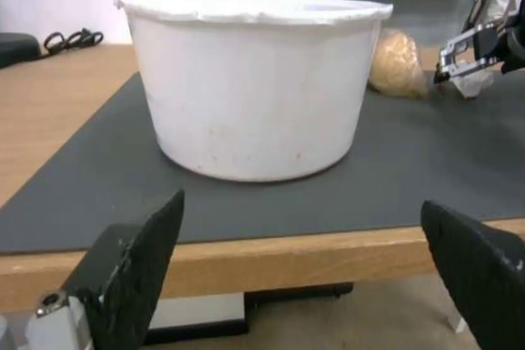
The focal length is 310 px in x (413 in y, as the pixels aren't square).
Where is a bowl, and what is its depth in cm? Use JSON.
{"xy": [252, 82], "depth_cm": 19.3}
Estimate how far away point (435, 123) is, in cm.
35.2
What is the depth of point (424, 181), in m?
0.25
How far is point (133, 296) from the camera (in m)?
0.09
